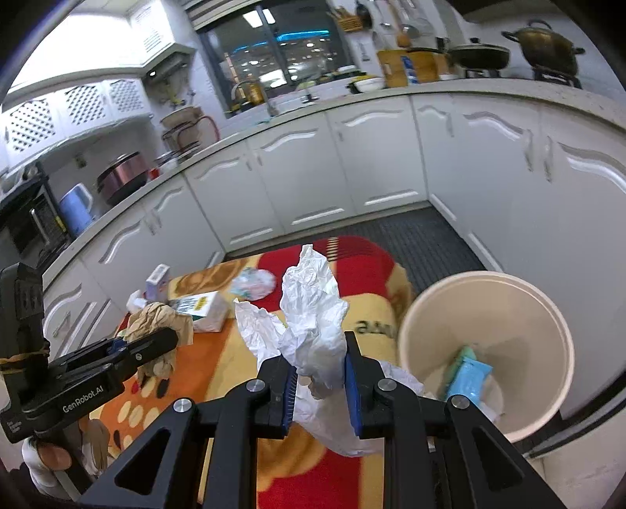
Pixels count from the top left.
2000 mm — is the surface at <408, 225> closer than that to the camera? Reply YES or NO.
YES
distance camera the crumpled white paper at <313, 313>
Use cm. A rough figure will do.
11 cm
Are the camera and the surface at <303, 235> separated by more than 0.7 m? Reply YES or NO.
YES
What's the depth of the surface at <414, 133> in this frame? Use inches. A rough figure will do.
41 in
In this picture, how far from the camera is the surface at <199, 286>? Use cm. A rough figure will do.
43 cm
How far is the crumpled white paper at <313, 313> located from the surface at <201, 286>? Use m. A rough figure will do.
0.39 m
